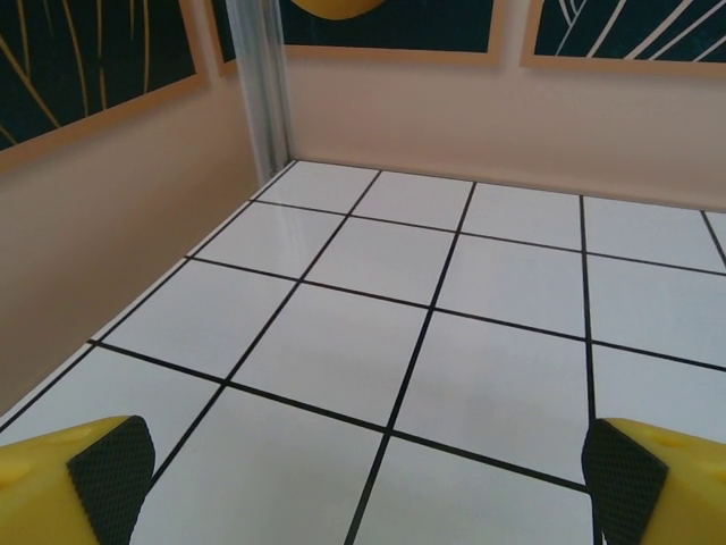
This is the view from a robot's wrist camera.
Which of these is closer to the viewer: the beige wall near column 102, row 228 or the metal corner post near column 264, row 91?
It's the beige wall.

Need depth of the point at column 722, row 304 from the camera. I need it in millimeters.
299 mm, roughly.

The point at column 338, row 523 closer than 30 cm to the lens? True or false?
True.

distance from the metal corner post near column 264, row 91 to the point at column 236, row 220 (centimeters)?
Just about 16.4 cm.

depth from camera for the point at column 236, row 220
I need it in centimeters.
41.3 cm from the camera.

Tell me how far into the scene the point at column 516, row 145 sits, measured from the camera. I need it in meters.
Close to 0.458 m.

